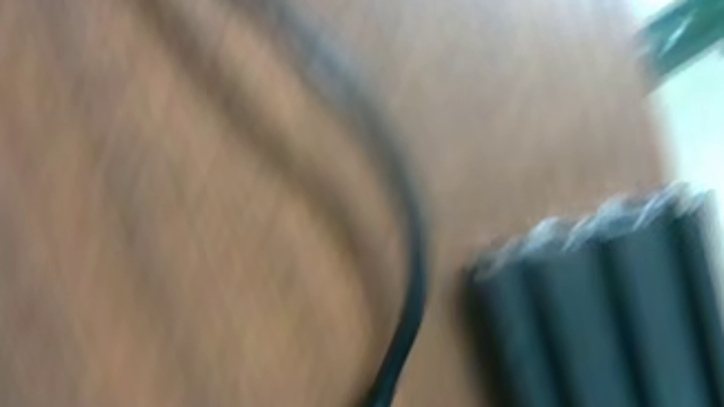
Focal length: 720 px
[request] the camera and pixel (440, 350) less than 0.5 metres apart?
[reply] Yes.
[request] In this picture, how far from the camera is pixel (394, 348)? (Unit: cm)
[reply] Somewhere near 19.3 centimetres.
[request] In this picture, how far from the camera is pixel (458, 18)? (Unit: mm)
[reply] About 185 millimetres.
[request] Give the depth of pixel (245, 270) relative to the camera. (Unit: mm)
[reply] The camera is 191 millimetres from pixel (245, 270).
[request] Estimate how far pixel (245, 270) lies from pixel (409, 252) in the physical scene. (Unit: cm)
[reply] Straight line: 4.2 centimetres.
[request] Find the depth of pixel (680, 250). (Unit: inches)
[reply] It's roughly 6.9 inches from the lens.
